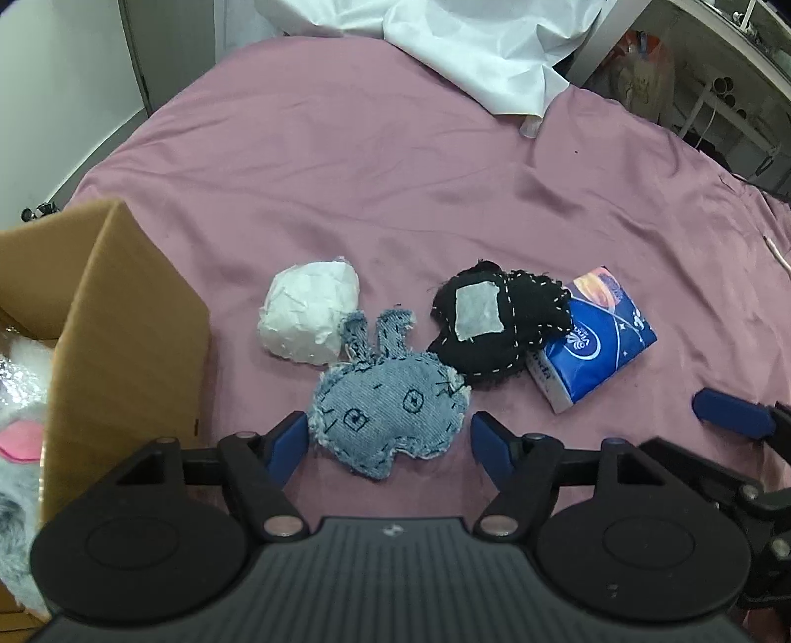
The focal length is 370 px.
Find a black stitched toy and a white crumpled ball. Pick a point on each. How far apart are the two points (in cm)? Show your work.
Black stitched toy: pixel (494, 326), depth ≈ 15.0 cm
White crumpled ball: pixel (309, 316), depth ≈ 14.9 cm
Difference across the image ≈ 7.7 cm
Depth difference = 15.0 - 14.9 = 0.1 cm
Straight-line distance = √(difference across the image² + depth difference²) = √(7.7² + 0.1²) = 7.7 cm
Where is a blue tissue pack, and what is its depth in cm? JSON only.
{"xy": [602, 341], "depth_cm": 15.3}
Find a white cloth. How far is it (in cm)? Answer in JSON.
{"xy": [474, 44], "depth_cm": 39.5}
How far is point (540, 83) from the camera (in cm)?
28.7
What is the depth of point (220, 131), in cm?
25.8
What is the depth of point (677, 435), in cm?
14.9
